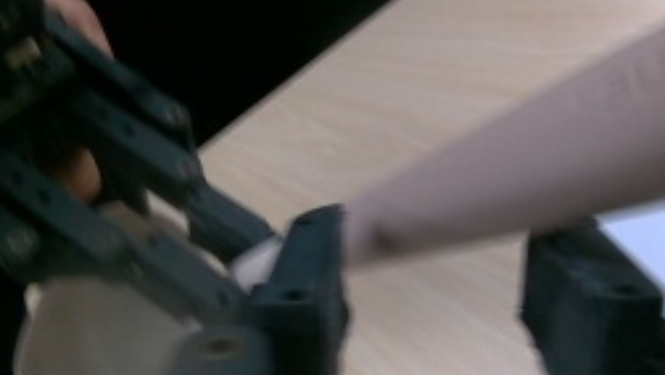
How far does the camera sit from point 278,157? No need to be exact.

46 cm.

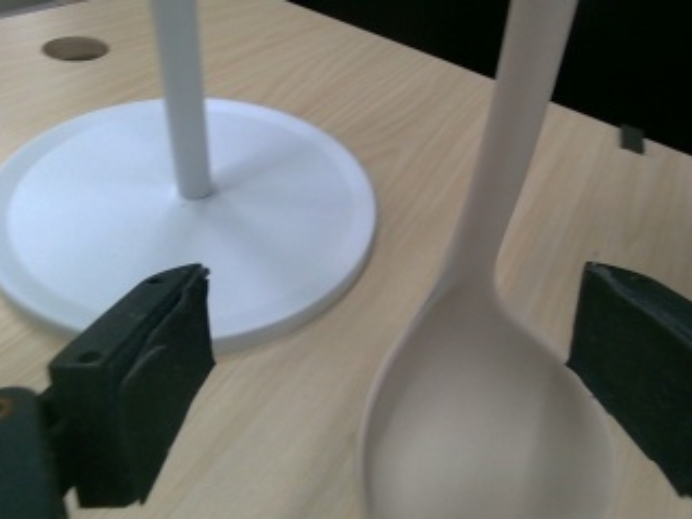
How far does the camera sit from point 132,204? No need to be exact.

25 cm.

